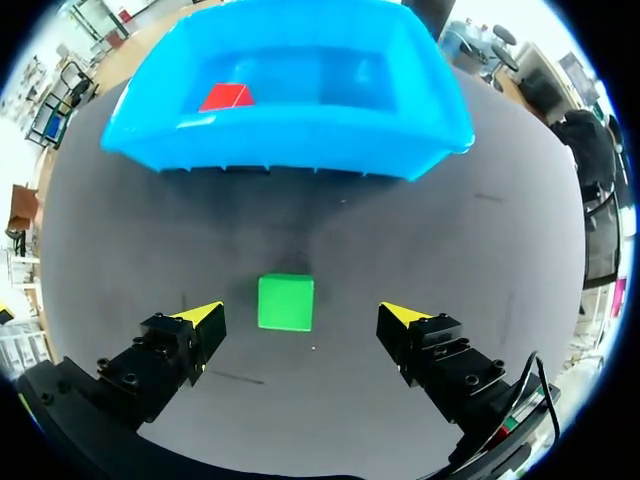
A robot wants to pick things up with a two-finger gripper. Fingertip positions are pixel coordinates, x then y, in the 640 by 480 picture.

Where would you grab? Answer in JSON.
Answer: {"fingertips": [[252, 295], [332, 298]]}

